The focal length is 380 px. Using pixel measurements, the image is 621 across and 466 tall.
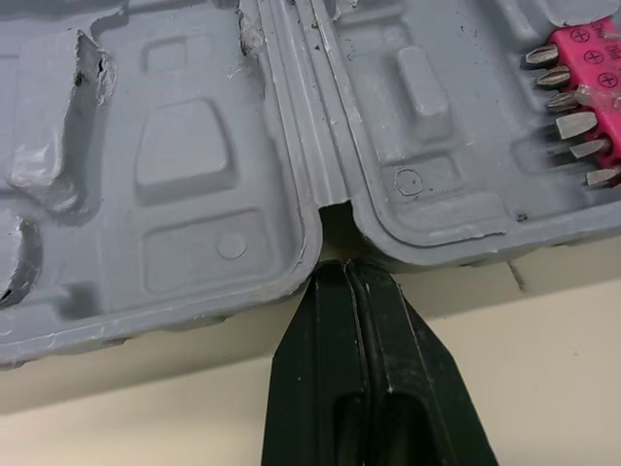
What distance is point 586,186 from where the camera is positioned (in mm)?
98

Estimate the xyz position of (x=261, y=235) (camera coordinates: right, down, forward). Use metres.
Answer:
(-0.014, 0.001, 0.100)

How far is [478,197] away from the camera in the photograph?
8.6 cm

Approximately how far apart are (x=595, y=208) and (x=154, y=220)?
10.6cm

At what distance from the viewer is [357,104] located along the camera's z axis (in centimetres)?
9.4

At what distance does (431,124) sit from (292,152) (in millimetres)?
42

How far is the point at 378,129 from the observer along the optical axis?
4.26 inches

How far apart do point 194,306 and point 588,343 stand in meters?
0.10

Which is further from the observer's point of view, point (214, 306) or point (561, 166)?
point (561, 166)

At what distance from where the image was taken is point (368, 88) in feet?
0.37

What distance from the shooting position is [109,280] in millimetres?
98

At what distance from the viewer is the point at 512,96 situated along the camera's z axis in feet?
0.36

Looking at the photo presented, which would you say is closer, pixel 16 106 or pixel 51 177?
pixel 51 177

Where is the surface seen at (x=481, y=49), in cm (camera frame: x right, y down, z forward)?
(5.3, -5.7, 11.8)

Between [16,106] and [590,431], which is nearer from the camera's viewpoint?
[590,431]

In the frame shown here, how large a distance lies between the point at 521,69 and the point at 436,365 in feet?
0.31

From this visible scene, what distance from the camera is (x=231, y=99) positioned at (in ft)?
0.38

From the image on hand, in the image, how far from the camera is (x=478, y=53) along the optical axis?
11.8 cm

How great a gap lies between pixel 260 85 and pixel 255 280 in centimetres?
5.7

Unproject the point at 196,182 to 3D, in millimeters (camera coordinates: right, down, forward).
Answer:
(-32, -14, 105)
